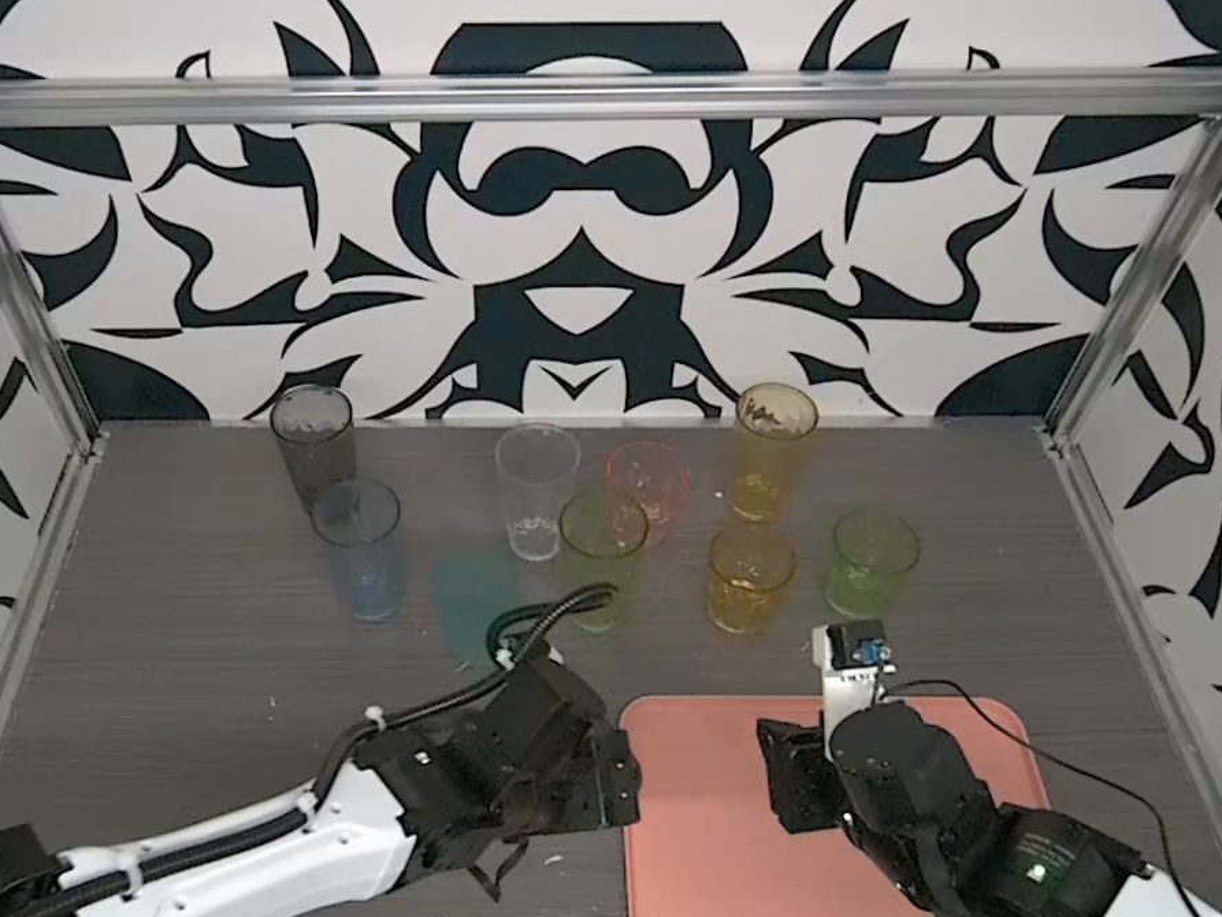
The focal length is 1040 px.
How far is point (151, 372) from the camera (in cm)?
122.5
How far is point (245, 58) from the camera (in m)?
0.948
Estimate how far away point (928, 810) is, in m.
0.577
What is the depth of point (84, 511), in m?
1.207
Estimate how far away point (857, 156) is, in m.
1.032
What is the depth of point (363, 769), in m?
0.584
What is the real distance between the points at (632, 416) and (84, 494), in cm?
66.4
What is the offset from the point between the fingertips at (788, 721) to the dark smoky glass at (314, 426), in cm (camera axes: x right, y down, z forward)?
-43.4, -26.1, 31.3
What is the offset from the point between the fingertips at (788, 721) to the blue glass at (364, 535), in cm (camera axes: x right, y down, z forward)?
-35.3, -14.4, 15.0
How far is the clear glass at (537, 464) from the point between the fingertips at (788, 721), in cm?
36.8
